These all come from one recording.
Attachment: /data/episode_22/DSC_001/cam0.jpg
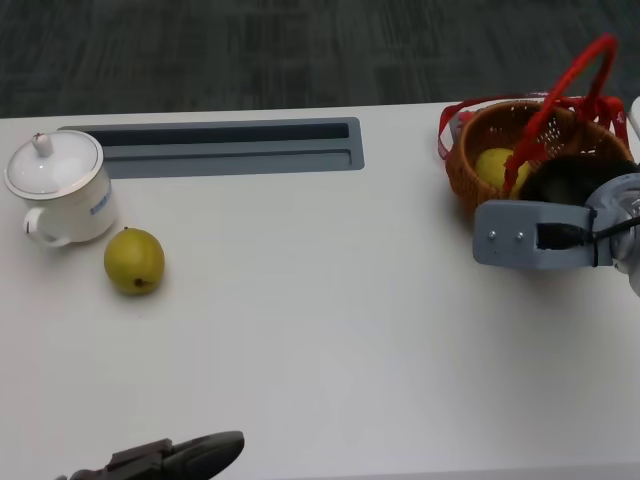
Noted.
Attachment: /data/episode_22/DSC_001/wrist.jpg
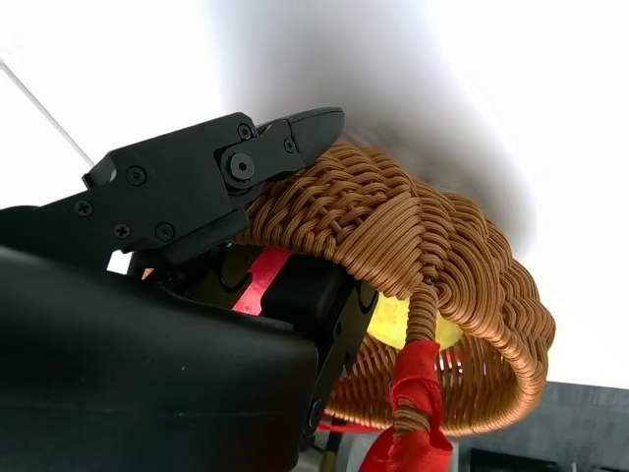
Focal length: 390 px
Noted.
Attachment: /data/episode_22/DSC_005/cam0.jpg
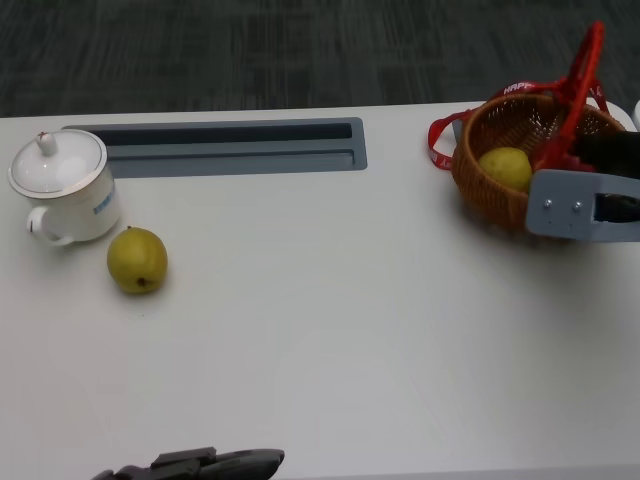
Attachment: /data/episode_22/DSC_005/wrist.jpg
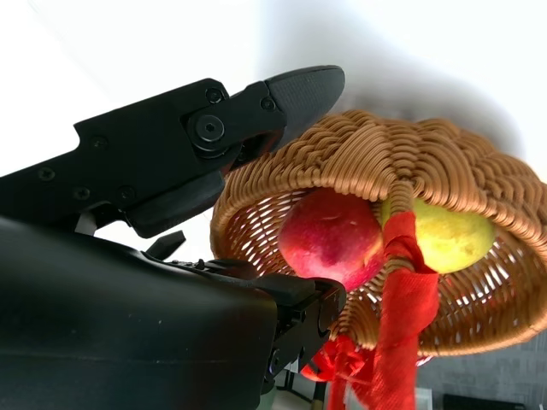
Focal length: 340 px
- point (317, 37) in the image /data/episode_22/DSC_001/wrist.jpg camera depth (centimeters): 16.7
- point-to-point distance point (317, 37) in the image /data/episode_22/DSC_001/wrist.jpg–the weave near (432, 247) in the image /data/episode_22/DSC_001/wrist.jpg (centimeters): 10.4
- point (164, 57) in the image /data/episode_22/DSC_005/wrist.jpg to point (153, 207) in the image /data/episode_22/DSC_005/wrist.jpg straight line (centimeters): 17.9
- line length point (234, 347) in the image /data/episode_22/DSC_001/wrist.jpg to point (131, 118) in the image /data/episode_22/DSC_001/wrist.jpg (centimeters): 20.9
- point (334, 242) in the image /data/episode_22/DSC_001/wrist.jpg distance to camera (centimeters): 12.0
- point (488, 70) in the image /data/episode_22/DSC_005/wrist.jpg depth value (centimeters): 17.5
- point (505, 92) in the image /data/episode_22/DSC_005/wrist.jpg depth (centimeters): 18.2
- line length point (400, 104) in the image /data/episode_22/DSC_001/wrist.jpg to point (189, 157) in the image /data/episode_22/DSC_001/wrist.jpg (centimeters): 12.2
